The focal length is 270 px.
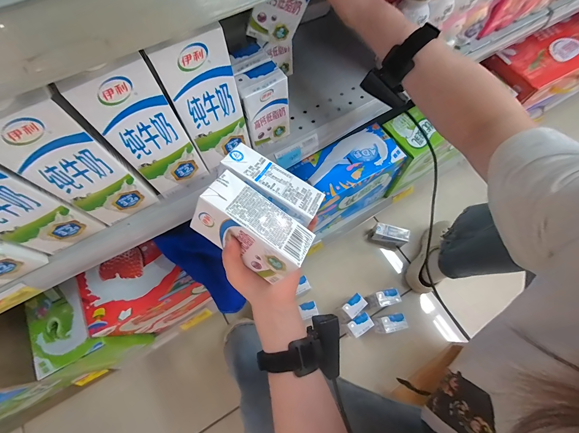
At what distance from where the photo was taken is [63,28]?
19.0 cm

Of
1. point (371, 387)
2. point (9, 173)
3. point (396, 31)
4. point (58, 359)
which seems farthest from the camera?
point (371, 387)

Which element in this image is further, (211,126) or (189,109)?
(211,126)

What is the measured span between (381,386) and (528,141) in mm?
735

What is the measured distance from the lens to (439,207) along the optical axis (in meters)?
0.86

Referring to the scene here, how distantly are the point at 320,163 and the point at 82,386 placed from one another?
88.3 cm

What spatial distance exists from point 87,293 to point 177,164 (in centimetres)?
31.3

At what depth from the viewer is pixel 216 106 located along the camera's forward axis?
31.7cm

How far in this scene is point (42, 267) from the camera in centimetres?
35.5

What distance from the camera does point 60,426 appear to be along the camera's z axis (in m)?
0.72

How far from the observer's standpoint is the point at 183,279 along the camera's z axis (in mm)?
477

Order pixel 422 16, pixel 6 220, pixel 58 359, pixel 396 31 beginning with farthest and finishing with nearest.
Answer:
1. pixel 58 359
2. pixel 422 16
3. pixel 396 31
4. pixel 6 220

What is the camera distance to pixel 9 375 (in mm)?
456

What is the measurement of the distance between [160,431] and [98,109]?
0.93m

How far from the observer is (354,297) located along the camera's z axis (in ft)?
2.46

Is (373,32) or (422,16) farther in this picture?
(422,16)

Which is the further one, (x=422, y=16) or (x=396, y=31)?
(x=422, y=16)

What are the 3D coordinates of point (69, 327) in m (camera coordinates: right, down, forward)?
(-0.389, 0.197, 0.474)

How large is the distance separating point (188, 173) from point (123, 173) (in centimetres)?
8.2

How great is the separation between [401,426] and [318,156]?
1.619 ft

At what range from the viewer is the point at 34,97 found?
0.719 feet

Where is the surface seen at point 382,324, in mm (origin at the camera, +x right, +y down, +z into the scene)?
(250, 288, 715)

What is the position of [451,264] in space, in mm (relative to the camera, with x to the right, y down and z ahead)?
(423, 125, 697)
